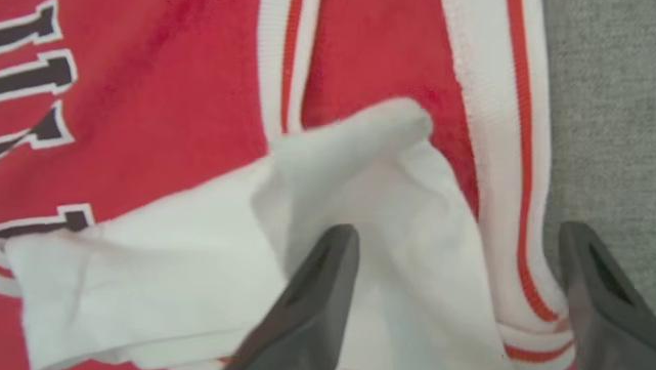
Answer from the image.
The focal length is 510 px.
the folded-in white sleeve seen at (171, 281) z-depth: 5.2 inches
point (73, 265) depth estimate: 5.5 inches
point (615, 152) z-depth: 4.0 inches
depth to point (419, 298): 4.5 inches
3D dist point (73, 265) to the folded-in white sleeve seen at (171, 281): 1.1 inches
